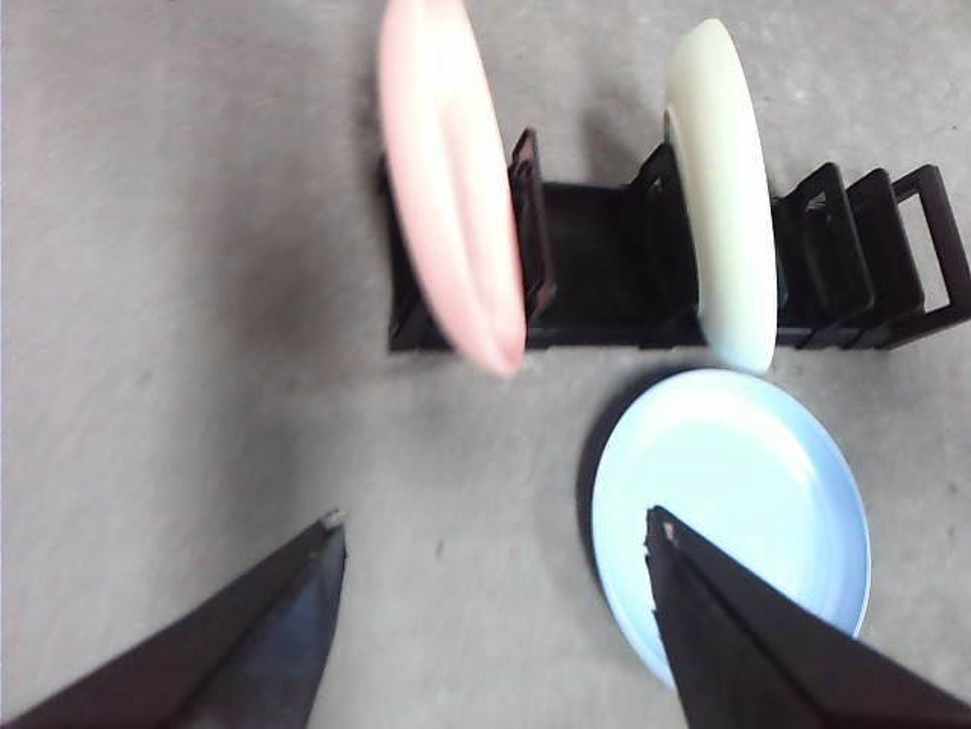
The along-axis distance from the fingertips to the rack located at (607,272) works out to 35.0 cm.
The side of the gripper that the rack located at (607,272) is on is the right.
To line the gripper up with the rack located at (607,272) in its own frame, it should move 7.3 cm right and 3.2 cm down.
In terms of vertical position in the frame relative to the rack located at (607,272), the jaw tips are further down.
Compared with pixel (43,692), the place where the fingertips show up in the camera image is higher.
